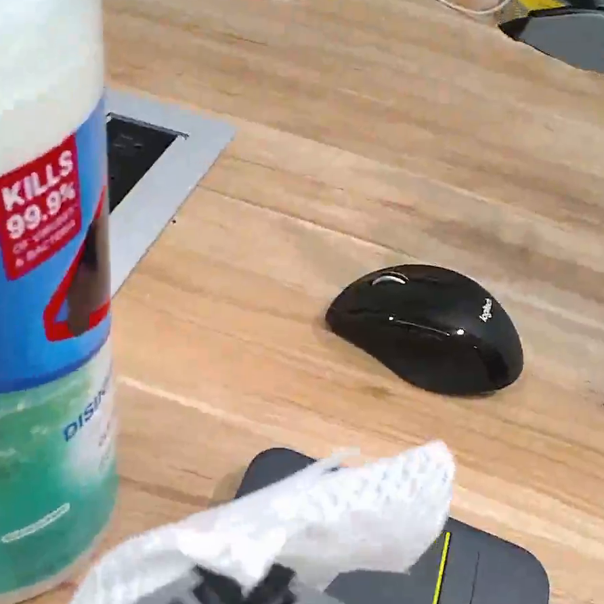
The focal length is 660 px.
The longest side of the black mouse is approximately 0.098m.
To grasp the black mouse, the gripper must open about 0.064m.
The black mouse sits 0.327m from the camera.
